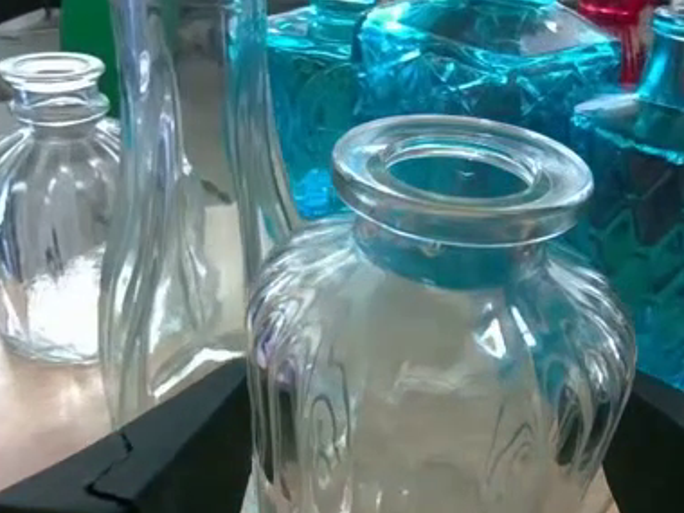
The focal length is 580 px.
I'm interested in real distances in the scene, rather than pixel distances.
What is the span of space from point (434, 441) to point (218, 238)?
0.210ft

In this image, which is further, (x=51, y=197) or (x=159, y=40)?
(x=51, y=197)

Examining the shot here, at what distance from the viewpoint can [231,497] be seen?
0.293ft

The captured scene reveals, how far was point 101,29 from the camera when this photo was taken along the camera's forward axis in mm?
3109

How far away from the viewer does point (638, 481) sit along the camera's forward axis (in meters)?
0.085

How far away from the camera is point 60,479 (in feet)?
0.209

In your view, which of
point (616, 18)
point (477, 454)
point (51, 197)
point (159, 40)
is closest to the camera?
point (477, 454)

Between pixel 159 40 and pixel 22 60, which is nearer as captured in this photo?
pixel 159 40

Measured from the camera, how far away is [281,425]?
0.277 feet

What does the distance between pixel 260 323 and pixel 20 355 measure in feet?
0.421

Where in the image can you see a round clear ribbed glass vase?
(434, 371)

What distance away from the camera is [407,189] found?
0.249ft

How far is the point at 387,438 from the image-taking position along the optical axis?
76 millimetres

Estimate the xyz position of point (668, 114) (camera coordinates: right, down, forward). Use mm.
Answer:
(85, -37, 148)

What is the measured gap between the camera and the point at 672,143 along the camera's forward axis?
0.141 m

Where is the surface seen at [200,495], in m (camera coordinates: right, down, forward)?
(-0.019, 0.032, 0.078)

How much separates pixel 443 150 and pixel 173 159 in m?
0.050

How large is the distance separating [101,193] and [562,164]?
5.20 inches
